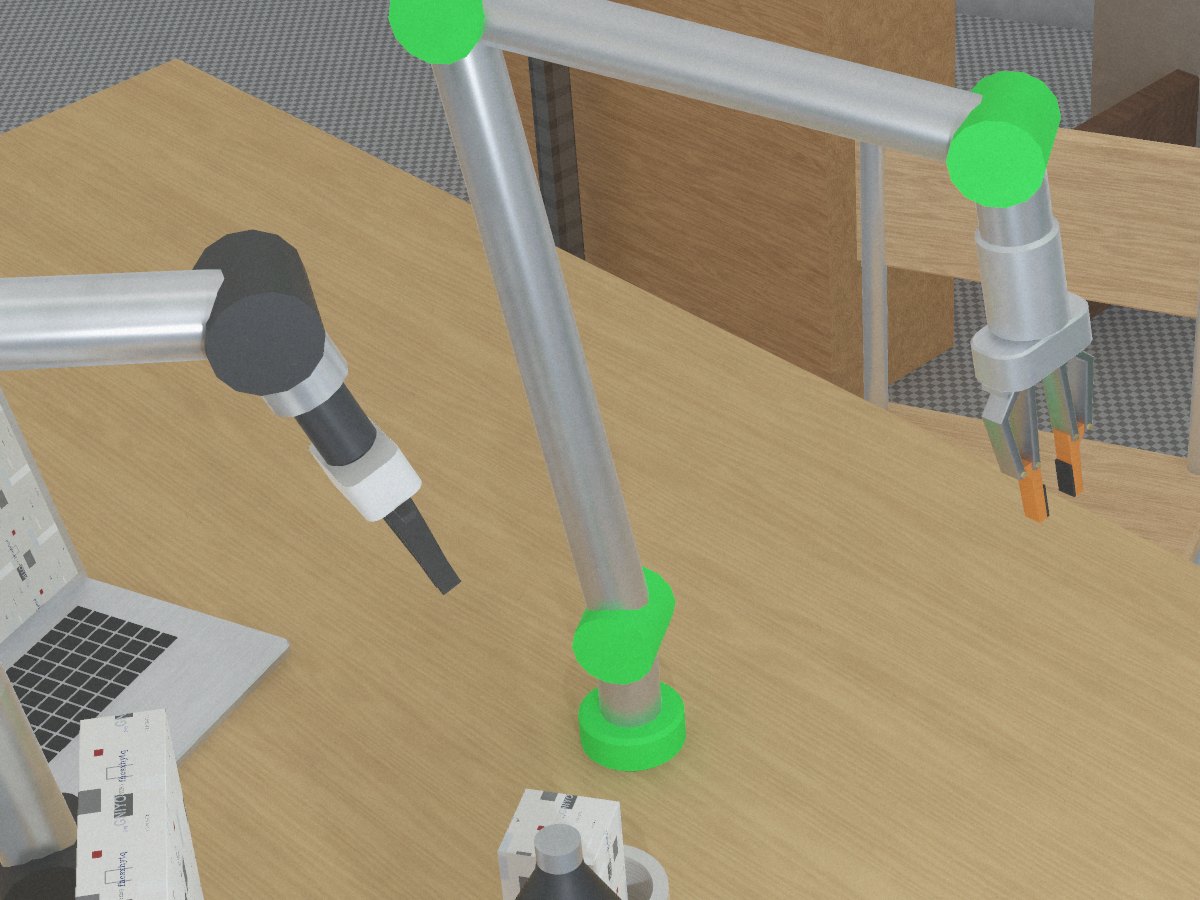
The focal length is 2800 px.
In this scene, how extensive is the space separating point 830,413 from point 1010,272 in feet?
2.56

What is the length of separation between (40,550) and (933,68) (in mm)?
1799

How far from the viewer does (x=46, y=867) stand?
204.9 cm

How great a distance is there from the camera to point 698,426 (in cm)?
270.5

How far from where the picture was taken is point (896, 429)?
8.787ft

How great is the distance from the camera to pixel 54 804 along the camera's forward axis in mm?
2052

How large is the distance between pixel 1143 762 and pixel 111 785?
863 millimetres

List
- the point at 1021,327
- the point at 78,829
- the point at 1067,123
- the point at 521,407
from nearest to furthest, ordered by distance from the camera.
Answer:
the point at 78,829, the point at 1021,327, the point at 521,407, the point at 1067,123

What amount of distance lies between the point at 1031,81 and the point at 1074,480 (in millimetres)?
323

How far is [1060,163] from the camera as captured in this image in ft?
9.74

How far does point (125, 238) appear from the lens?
308.5 cm

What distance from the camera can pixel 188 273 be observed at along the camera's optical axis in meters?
1.88

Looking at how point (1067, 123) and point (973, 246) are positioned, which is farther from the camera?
point (1067, 123)

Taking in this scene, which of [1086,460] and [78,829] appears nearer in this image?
[78,829]

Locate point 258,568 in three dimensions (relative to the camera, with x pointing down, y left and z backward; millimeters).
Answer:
(109, 313, -2564)

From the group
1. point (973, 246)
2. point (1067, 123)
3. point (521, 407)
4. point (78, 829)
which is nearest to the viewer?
point (78, 829)

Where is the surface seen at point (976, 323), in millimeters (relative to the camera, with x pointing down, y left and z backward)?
(-192, -570, -4239)

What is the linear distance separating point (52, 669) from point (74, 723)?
0.08 metres

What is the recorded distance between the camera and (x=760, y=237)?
13.071ft

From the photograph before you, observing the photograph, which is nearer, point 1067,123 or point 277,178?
point 277,178

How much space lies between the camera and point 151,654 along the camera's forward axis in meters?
2.45

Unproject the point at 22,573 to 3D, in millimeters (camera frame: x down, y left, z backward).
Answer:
(110, 513, -2485)

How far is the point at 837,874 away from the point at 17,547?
2.627 ft
